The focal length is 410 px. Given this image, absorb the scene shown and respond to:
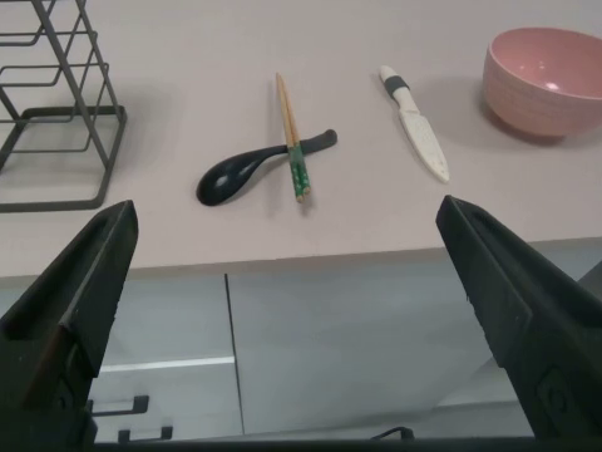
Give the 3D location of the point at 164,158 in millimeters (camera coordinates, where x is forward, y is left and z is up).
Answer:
(403, 138, 68)

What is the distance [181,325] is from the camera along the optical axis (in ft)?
1.45

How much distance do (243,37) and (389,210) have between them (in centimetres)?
38.3

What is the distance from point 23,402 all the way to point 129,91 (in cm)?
49.1

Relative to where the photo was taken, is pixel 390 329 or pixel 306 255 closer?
pixel 306 255

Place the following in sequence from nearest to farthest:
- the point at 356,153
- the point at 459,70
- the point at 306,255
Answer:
the point at 306,255 < the point at 356,153 < the point at 459,70

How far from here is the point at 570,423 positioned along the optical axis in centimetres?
7.9

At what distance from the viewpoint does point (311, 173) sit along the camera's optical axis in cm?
40.5

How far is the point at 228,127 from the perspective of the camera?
1.459 ft

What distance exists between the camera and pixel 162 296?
1.266 feet

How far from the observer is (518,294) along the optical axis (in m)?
0.09

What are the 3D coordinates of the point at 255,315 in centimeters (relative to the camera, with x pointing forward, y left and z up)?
(44.3, 5.1, -9.8)

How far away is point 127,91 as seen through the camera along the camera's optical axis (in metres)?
0.48

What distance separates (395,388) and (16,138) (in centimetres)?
71.4

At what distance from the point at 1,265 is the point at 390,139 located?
39.0 cm

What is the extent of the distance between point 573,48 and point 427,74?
158 millimetres

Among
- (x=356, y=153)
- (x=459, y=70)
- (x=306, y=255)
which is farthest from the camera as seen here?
(x=459, y=70)

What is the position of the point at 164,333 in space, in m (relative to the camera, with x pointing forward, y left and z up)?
(0.452, 0.156, -0.123)

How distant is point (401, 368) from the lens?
672 millimetres

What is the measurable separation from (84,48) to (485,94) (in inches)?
20.56

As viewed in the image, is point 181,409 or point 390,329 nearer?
point 390,329

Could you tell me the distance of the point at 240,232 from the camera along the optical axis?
34.7 cm

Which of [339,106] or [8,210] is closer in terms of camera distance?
[8,210]
